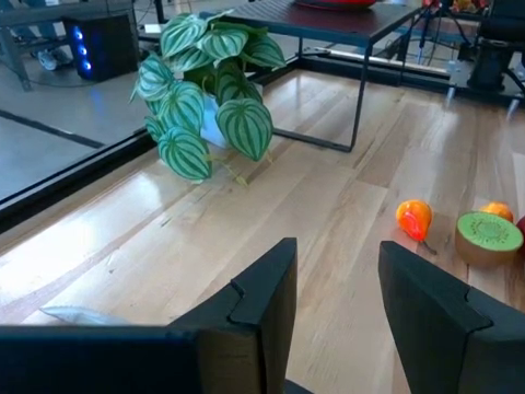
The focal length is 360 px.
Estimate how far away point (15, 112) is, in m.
2.511
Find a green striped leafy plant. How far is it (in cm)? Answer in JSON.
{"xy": [211, 45], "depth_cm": 36.0}
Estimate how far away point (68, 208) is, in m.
0.324
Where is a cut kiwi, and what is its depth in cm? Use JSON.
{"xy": [488, 236], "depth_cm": 28.0}
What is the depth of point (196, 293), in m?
0.255
